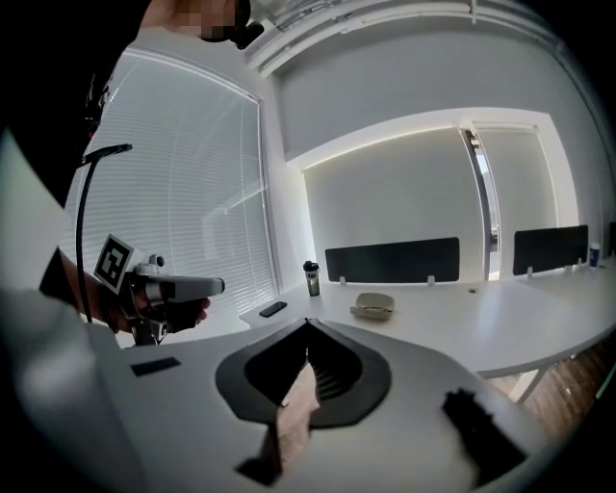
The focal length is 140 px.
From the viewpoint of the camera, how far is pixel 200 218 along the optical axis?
2.030 ft

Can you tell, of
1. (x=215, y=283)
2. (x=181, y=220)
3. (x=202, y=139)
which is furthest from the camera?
(x=202, y=139)

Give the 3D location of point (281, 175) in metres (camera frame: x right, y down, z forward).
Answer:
(-0.232, -0.569, 1.091)

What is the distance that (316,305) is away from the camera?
2.353ft

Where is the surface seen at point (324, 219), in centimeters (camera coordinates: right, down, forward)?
(12.2, -22.6, 119.2)

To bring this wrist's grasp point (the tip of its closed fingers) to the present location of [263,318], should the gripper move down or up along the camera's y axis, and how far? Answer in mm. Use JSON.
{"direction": "down", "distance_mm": 298}

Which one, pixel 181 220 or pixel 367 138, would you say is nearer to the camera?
pixel 181 220

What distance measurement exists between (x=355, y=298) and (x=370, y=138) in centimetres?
109.6

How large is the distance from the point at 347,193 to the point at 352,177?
0.126 metres

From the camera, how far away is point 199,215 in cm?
61.5

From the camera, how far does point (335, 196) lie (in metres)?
1.122

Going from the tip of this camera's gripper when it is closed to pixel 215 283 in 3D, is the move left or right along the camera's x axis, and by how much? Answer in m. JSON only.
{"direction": "left", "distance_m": 0.118}

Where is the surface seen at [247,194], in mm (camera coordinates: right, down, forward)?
(-402, -330, 862)

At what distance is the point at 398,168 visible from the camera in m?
0.844

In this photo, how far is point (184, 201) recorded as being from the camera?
0.550 meters

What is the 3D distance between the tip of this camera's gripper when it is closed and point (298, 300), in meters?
0.755

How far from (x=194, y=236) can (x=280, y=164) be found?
2.834 feet

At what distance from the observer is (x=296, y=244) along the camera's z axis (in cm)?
116.2

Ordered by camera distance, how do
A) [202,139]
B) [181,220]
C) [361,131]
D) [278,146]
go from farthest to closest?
[278,146]
[361,131]
[202,139]
[181,220]

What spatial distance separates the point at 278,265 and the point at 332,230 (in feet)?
1.677

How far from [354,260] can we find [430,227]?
0.558 m

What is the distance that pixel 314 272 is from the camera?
830 mm

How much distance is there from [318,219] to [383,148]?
758 millimetres

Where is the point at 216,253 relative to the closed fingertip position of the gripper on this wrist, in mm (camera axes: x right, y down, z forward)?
(-481, -13, 566)

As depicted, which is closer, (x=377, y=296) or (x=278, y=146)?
(x=377, y=296)

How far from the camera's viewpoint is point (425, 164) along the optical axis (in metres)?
0.742

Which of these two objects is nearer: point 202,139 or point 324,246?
point 202,139
